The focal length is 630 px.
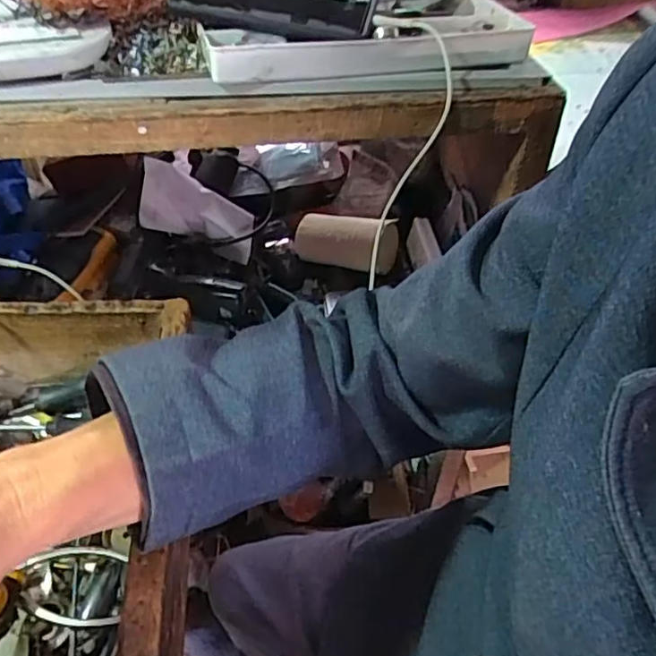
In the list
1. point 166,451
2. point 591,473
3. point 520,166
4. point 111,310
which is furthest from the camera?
point 520,166

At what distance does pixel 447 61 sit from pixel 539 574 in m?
0.39

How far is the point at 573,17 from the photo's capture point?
6.395 ft

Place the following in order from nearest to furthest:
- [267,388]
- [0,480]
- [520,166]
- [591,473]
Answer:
1. [591,473]
2. [0,480]
3. [267,388]
4. [520,166]

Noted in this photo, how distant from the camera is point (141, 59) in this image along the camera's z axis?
48.7 centimetres

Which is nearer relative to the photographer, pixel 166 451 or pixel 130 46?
pixel 166 451

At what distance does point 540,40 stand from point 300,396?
6.297 feet

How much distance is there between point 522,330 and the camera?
1.019 feet

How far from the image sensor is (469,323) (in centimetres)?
33.1

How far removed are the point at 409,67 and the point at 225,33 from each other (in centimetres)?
14.6

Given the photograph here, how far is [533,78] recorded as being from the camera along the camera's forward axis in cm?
50.8

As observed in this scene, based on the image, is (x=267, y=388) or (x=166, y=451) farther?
(x=267, y=388)

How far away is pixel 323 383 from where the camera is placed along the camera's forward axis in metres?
0.38

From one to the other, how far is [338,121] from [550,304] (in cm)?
27.2

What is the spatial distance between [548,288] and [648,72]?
0.313 feet

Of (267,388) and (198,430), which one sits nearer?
(198,430)

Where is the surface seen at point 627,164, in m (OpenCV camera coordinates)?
(0.118, -0.064, 0.246)

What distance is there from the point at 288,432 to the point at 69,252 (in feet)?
1.92

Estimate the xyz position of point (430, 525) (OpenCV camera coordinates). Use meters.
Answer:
(0.086, 0.165, 0.530)

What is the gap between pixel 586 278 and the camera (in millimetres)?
262

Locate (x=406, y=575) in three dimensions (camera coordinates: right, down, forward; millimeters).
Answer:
(63, 197, 508)

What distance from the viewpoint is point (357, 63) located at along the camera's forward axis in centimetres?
48.1

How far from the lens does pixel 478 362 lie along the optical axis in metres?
0.34
